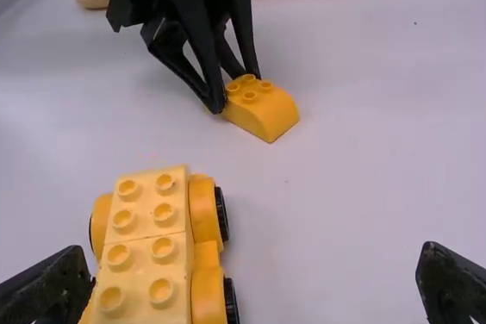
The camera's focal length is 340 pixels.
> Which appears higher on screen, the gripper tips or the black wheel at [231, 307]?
The gripper tips are higher in the photo.
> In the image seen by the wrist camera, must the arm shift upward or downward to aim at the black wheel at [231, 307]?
Direction: down.
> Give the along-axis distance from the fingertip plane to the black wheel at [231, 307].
The black wheel at [231, 307]: 11 mm.
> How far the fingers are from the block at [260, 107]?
Estimated at 139 mm.
